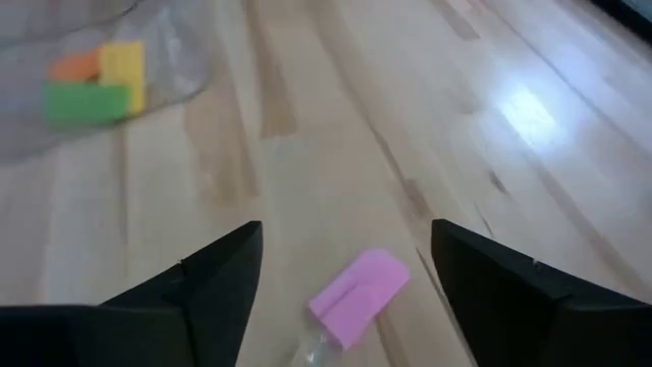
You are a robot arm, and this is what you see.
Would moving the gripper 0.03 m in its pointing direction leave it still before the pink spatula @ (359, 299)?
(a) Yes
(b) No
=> (a) Yes
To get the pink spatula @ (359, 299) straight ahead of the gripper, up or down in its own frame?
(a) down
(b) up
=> (a) down
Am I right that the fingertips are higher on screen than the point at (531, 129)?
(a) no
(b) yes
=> (a) no
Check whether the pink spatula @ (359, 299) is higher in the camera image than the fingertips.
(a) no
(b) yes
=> (a) no
